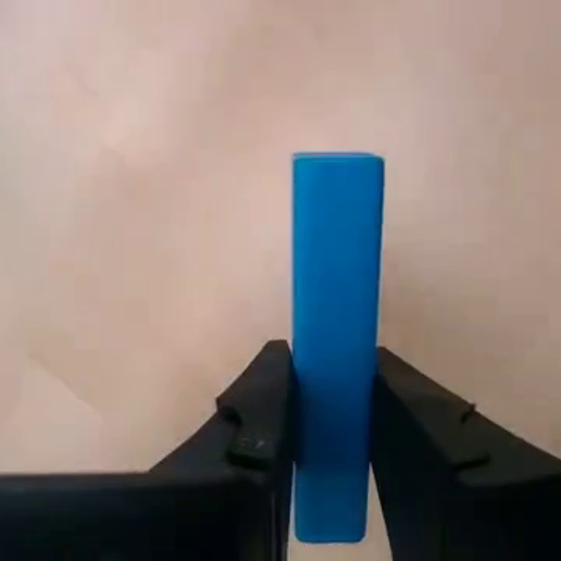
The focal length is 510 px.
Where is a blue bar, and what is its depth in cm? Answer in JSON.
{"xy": [335, 337], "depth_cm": 8.7}
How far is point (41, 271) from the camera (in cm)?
20.8
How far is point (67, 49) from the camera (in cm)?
20.8
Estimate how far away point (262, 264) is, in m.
0.193
